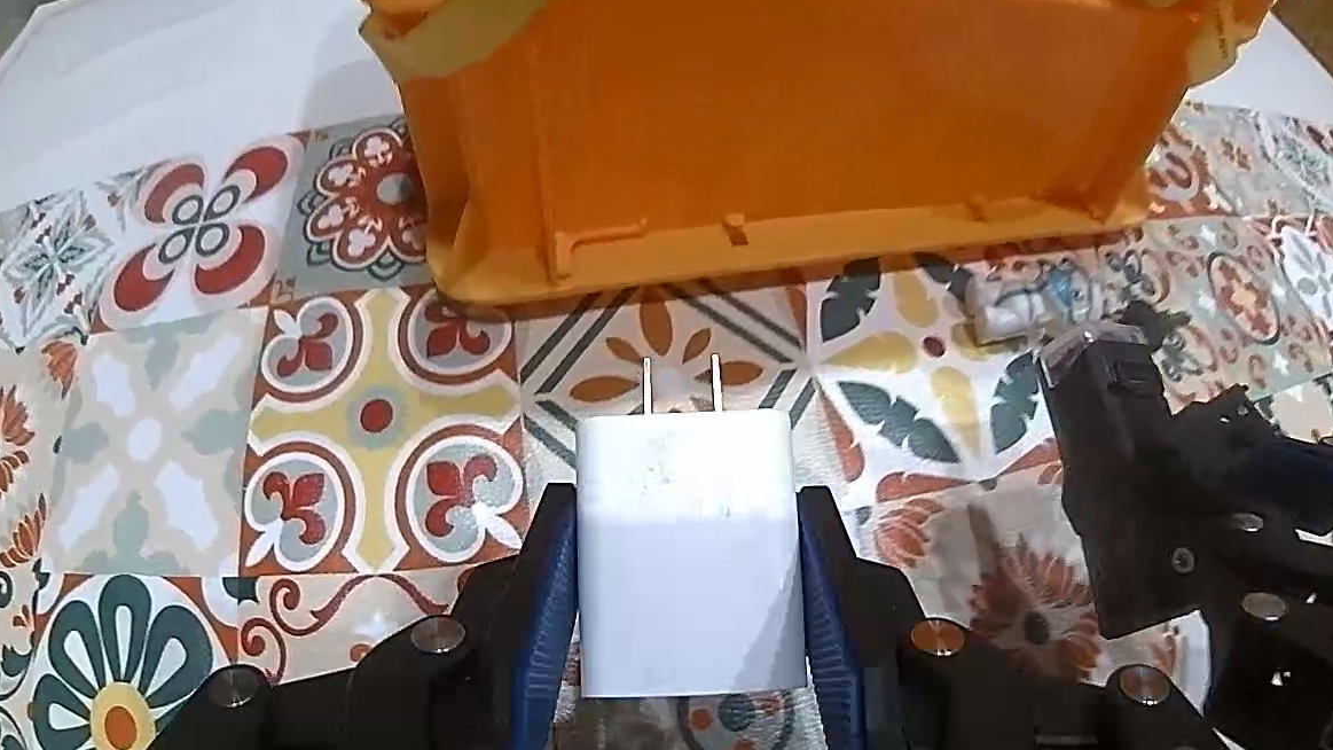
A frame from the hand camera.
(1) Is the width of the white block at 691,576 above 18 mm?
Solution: Yes
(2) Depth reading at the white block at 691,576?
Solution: The white block at 691,576 lies at roughly 102 mm from the camera.
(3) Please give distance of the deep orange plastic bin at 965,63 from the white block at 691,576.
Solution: The white block at 691,576 lies at a distance from the deep orange plastic bin at 965,63 of about 159 mm.
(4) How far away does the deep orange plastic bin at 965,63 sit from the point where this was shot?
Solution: The depth of the deep orange plastic bin at 965,63 is 181 mm.
